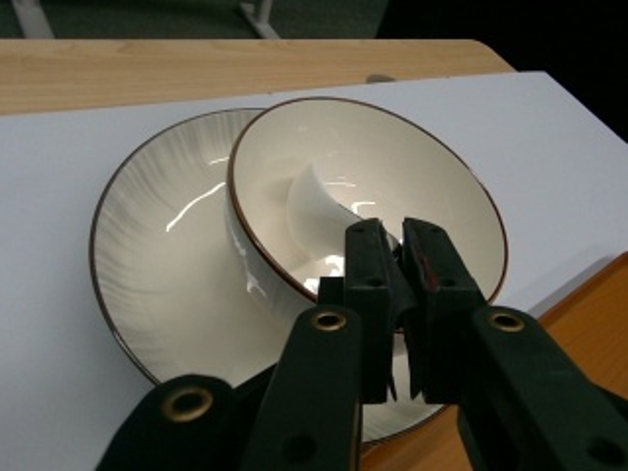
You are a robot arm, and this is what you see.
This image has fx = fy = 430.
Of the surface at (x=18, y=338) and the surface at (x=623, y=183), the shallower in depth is the surface at (x=18, y=338).
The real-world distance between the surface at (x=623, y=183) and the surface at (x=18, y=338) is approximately 18.8 inches.
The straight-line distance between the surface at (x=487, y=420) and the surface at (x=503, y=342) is 0.6 inches.
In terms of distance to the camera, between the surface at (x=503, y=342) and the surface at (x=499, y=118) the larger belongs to the surface at (x=499, y=118).
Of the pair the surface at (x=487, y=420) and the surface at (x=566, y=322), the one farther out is the surface at (x=566, y=322).
